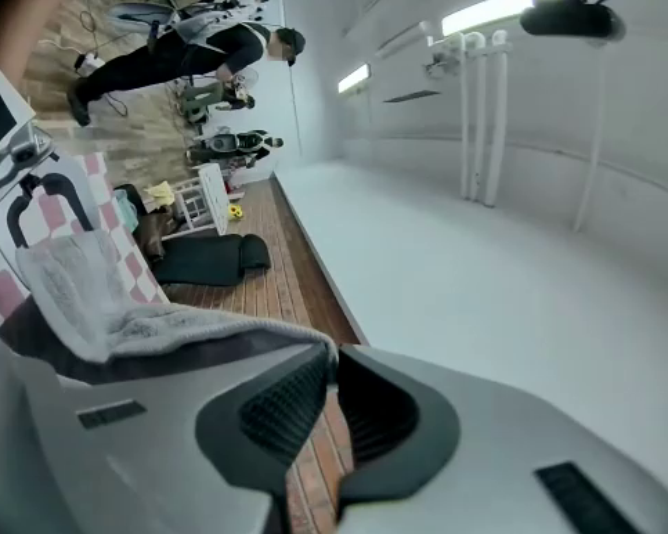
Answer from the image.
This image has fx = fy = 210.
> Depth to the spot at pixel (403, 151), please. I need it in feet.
Approximately 8.5 feet
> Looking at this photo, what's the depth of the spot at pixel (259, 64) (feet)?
Approximately 10.1 feet
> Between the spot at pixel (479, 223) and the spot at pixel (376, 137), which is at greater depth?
The spot at pixel (376, 137)
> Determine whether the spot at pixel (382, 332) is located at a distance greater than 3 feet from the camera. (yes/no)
No
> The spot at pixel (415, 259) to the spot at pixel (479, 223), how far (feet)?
Approximately 2.1 feet
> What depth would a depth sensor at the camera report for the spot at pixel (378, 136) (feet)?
Approximately 10.0 feet
